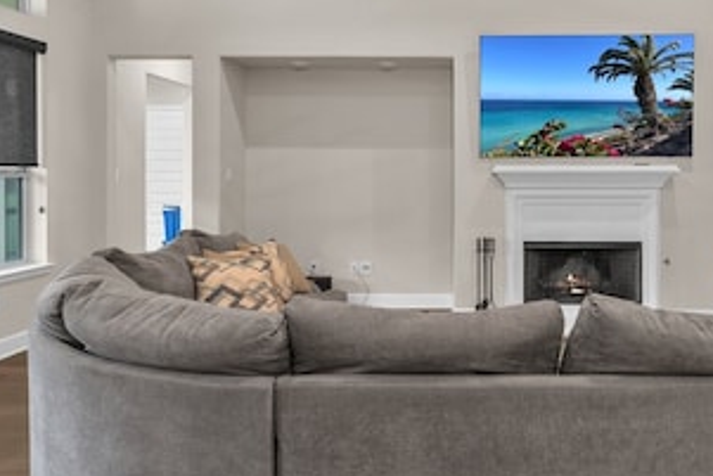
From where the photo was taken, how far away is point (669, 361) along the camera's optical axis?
1.80m

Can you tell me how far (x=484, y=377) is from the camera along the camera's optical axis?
188 centimetres

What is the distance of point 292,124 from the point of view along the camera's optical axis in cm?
666

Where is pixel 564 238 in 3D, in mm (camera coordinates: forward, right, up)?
(5801, 1652, -2)

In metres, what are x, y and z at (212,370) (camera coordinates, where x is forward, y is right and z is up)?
(1.95, -0.34, -0.32)

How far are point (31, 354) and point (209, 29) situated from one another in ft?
13.7

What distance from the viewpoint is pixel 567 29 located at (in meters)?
5.65

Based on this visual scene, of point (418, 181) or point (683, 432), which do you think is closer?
point (683, 432)

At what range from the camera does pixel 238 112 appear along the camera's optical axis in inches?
259

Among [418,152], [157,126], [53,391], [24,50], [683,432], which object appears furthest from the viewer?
[157,126]

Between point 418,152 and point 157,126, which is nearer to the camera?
point 418,152

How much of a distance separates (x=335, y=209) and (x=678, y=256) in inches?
114

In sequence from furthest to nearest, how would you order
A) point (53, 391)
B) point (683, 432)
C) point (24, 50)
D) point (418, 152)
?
point (418, 152) → point (24, 50) → point (53, 391) → point (683, 432)

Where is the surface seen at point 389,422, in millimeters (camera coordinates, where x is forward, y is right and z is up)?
(1871, 90, -443)

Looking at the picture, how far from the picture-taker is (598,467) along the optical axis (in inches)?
71.4

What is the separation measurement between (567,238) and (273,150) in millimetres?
2639

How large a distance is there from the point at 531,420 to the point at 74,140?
5.16m

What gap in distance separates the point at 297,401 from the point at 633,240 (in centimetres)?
447

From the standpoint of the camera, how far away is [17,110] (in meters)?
5.48

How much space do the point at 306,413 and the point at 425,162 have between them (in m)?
4.82

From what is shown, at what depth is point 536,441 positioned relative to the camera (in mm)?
1827

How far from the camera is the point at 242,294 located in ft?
12.4

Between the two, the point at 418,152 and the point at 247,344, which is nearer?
the point at 247,344
